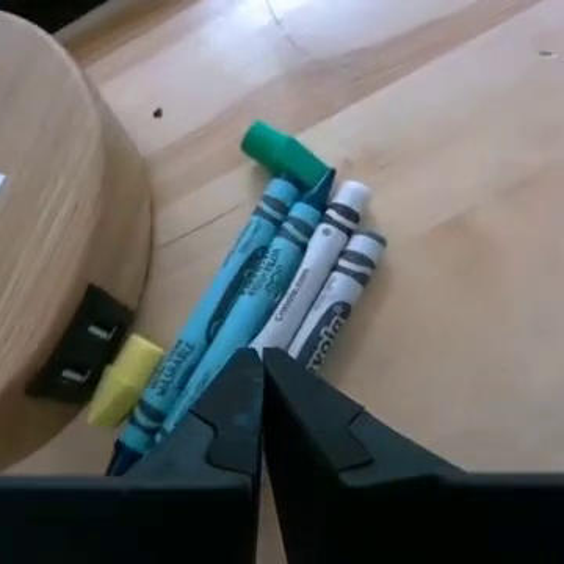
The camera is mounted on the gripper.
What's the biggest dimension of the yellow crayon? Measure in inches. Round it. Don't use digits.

One inch.

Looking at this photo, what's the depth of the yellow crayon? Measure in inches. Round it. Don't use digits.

Five inches.

